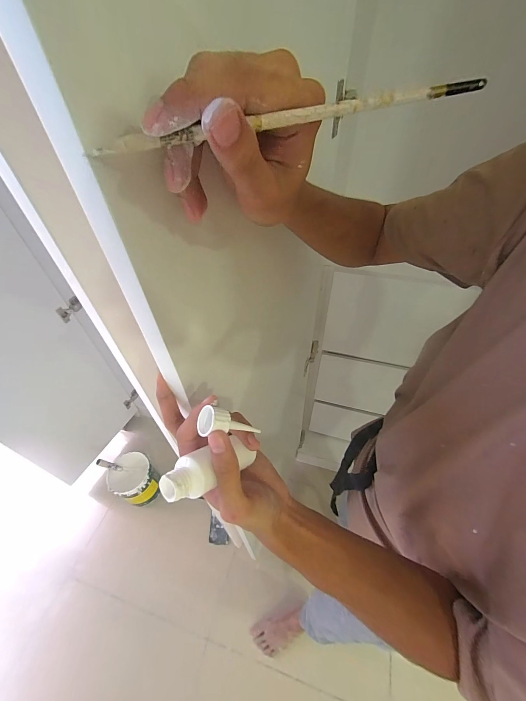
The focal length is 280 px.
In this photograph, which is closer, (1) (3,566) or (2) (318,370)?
(2) (318,370)

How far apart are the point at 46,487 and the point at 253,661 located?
4.978ft

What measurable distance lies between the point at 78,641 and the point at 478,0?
8.460ft

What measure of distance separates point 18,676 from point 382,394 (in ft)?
5.612

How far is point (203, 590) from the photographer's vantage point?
42.52 inches

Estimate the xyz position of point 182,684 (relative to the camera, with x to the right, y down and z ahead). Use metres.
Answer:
(-0.270, 1.119, 0.953)

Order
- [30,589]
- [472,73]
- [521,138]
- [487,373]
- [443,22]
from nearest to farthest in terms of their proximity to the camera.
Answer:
[487,373] < [443,22] < [472,73] < [521,138] < [30,589]

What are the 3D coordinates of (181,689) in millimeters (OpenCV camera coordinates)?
(-274, 1136, 953)

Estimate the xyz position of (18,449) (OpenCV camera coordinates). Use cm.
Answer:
(-84.8, 34.2, 98.4)

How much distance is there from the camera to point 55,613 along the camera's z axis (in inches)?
51.03

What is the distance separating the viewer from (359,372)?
1001 mm

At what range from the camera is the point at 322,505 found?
1249 millimetres

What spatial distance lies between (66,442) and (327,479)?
1133 millimetres

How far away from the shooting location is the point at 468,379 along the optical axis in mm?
271

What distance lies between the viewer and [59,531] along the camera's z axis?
1603 millimetres

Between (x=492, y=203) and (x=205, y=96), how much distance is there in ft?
0.857

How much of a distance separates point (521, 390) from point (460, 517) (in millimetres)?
151

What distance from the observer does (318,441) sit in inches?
52.51

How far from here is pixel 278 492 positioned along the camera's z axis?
26.3 centimetres

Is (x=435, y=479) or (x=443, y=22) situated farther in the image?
(x=443, y=22)

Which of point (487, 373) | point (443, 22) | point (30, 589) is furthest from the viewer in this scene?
point (30, 589)

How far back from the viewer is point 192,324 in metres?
0.236
